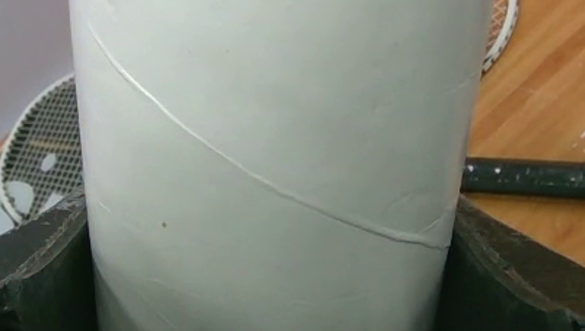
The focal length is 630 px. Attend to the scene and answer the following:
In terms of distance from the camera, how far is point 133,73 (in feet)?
0.245

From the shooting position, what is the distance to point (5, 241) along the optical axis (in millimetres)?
97

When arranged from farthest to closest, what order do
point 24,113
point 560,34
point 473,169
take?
point 24,113
point 560,34
point 473,169

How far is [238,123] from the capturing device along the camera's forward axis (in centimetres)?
7.3

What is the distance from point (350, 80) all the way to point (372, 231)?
22mm

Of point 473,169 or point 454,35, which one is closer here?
point 454,35

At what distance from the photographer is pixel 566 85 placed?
43.9 cm

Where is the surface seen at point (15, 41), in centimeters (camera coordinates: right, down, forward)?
(-32.2, -14.4, 71.2)

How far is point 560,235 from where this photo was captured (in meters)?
0.396

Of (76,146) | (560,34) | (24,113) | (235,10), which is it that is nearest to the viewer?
(235,10)

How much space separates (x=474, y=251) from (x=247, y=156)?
42 millimetres

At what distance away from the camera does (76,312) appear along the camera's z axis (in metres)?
0.101

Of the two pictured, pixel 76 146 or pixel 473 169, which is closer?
pixel 473 169

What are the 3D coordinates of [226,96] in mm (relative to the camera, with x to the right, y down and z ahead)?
(-8, -8, 72)

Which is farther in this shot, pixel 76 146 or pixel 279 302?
pixel 76 146

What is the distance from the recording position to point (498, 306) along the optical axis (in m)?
0.086

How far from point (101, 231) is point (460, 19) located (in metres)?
0.058

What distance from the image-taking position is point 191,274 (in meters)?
0.085

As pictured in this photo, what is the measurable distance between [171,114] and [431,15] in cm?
3.2

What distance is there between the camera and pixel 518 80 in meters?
0.458

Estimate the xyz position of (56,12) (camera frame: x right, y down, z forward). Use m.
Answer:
(-0.277, -0.179, 0.715)

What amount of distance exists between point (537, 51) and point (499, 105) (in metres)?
0.051
